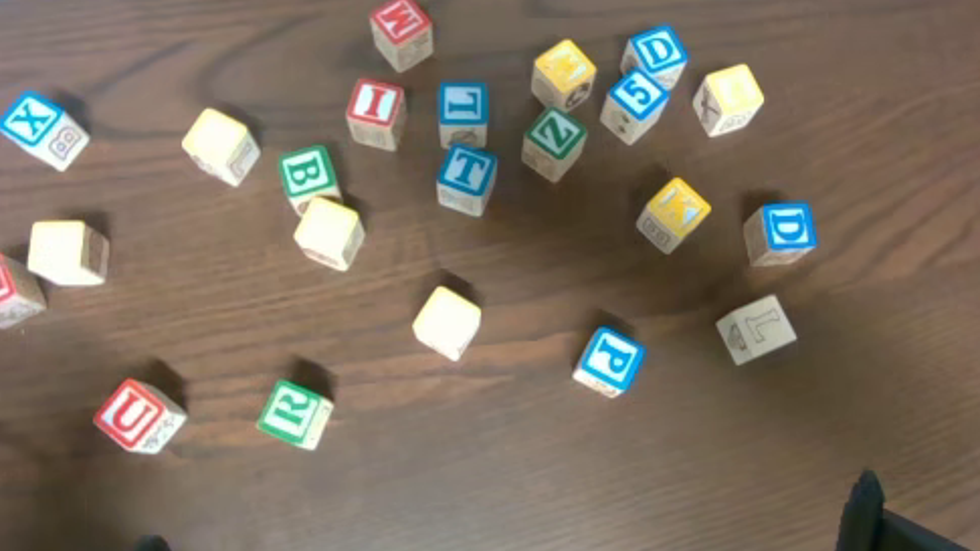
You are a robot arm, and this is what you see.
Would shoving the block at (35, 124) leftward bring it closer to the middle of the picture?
No.
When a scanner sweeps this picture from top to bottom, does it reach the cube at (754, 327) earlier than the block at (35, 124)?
No.
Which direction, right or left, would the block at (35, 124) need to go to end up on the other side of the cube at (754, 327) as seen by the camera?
Right.
